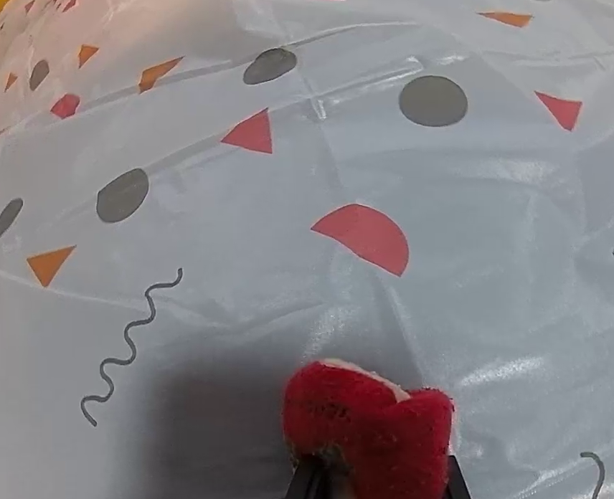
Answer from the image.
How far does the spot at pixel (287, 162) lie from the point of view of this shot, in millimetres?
around 193 mm
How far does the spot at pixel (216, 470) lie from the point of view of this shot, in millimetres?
around 127 mm
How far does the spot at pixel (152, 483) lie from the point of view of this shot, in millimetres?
around 130 mm
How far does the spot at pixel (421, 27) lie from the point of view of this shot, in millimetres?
around 234 mm
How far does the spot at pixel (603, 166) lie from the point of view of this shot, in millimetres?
around 159 mm
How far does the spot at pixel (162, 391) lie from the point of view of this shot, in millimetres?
around 148 mm
